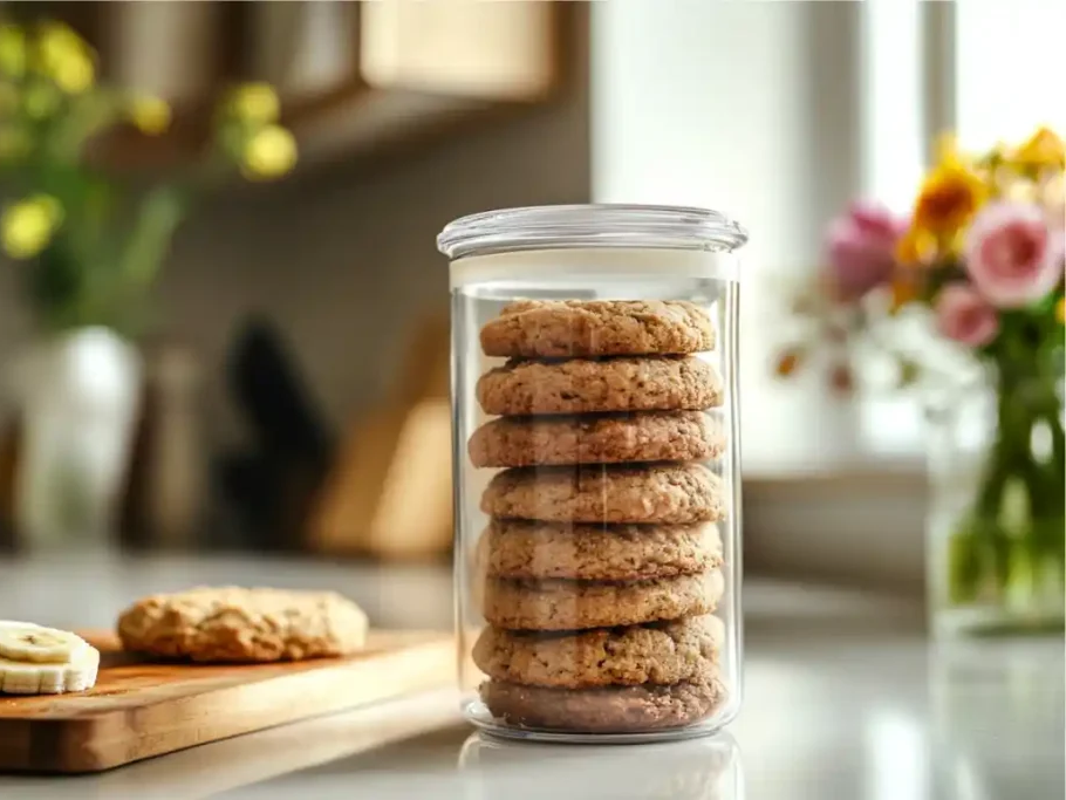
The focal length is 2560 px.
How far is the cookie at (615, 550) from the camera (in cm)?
68.1
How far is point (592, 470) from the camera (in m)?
0.687
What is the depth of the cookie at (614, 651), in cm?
68.1
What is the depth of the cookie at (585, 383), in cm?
68.3
